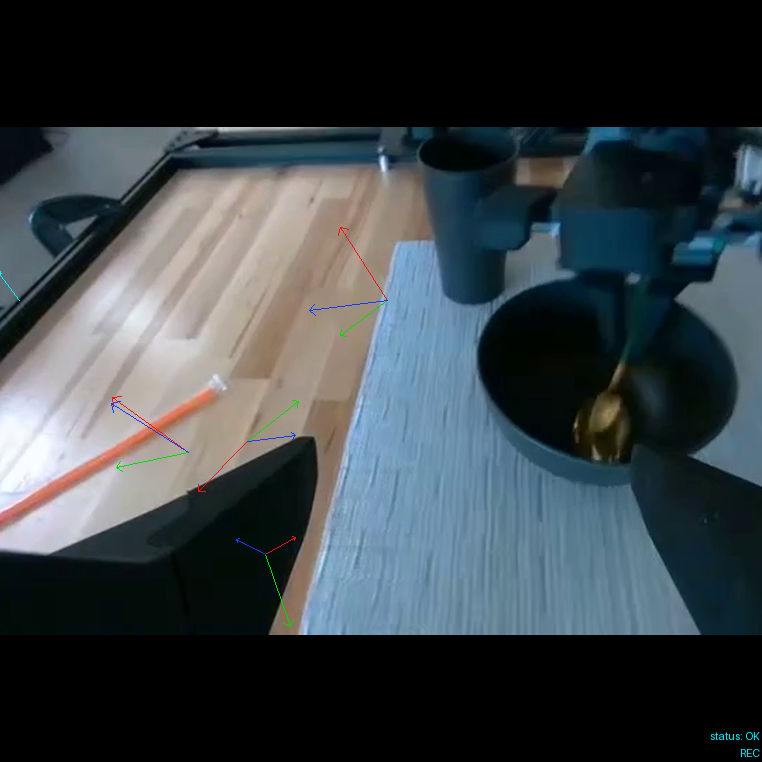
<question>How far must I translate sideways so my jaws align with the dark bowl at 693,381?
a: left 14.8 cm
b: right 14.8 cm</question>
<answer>b</answer>
